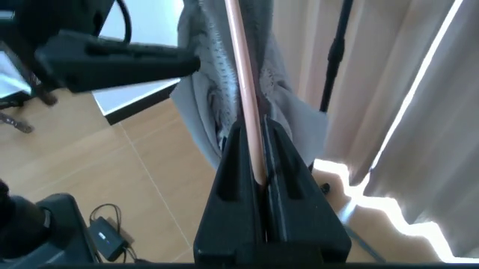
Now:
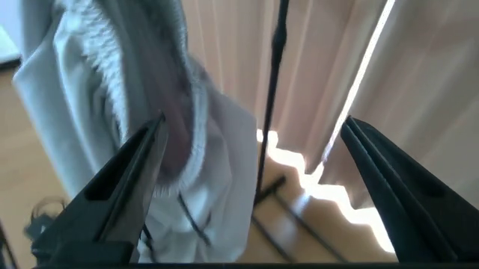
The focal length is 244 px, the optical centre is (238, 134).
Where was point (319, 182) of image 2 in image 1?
[365, 194]
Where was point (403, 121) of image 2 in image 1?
[467, 130]
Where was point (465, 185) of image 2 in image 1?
out of view
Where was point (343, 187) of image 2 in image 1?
[393, 199]
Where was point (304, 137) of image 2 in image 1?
[348, 145]
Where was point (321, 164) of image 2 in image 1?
[368, 174]
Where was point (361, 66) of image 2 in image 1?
[418, 73]
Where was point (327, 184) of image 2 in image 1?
[374, 196]
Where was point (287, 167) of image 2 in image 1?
[330, 174]
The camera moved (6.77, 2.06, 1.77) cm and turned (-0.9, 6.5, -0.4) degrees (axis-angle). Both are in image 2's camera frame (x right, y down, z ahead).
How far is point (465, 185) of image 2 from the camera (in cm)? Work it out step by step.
In image 1: out of view, so can't triangulate
Depth ≈ 69.9 cm
